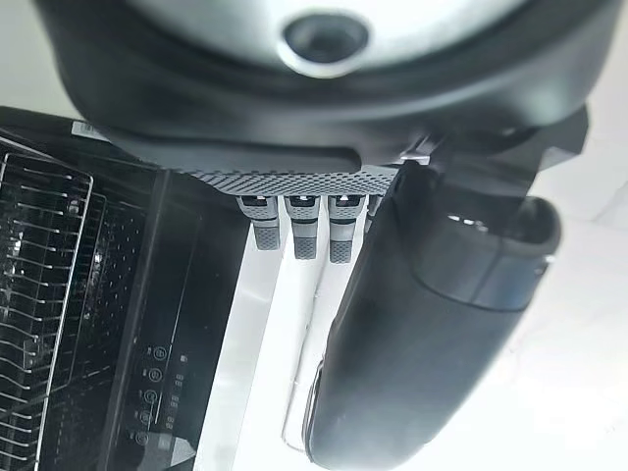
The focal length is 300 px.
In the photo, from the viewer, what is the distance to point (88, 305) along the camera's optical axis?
333mm

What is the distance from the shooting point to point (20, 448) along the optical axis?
1.092 feet

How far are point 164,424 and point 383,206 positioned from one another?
0.389 metres

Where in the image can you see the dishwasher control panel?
(157, 393)

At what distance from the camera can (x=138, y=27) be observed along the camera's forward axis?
42 millimetres

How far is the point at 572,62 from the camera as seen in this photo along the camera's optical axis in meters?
0.042

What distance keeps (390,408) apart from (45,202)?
1.406 feet

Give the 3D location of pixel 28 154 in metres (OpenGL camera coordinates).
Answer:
(-0.320, 0.101, -0.313)

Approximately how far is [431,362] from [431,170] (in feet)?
0.128

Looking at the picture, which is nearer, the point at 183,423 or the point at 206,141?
the point at 206,141

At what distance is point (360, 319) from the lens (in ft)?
0.216

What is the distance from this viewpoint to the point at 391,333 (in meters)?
0.062

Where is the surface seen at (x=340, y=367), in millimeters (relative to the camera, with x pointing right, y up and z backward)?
(3, -29, -73)

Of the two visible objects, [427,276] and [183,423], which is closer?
[427,276]

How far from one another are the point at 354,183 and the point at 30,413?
46.6cm

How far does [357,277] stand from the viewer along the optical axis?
0.217 feet

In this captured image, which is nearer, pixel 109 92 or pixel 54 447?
pixel 109 92

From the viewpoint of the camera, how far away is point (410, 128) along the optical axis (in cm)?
5.2
